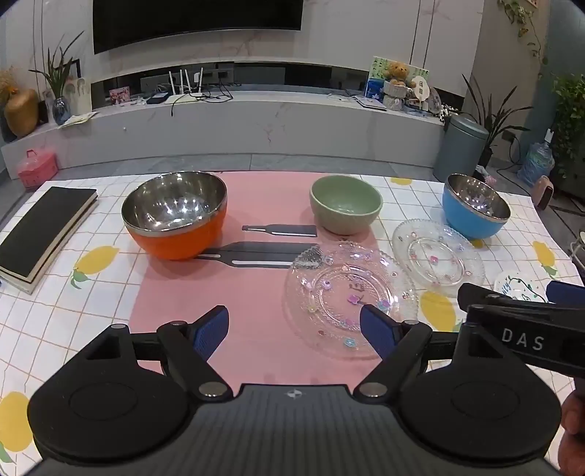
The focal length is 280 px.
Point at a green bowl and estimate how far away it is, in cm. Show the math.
Location: (346, 204)
Edge pixels: (311, 188), (374, 220)
Apparent span = sqrt((374 - 311)**2 + (220 - 188)**2) = 71 px
Actual span ~ 9.8 cm
Depth = focal length * actual span / apparent span = 280 * 9.8 / 71 = 38.6 cm
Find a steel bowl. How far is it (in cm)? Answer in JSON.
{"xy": [173, 215], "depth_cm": 34.2}
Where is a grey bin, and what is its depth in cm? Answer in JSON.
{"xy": [464, 141], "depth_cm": 121.7}
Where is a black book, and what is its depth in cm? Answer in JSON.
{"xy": [61, 210], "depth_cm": 34.0}
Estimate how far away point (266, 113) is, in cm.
131.4
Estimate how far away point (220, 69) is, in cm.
132.2
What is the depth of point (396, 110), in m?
1.403
